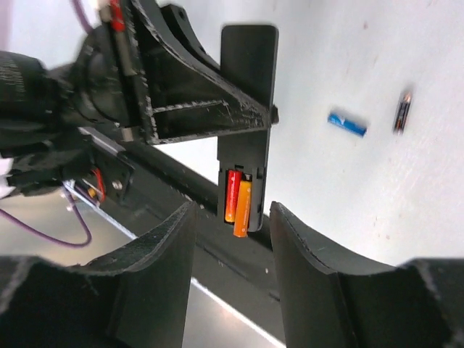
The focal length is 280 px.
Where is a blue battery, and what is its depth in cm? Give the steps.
Location: (359, 130)
Edge pixels: (328, 116), (365, 132)
Size in pixels = √((365 - 328)² + (132 - 116)²) = 40 px
Physical size ≈ 4.4 cm
Distance from the camera = focal length × physical size / size in pixels = 280 × 4.4 / 40 = 30.8 cm
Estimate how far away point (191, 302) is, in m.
0.464
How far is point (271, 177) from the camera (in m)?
0.370
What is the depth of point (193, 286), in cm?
45.5
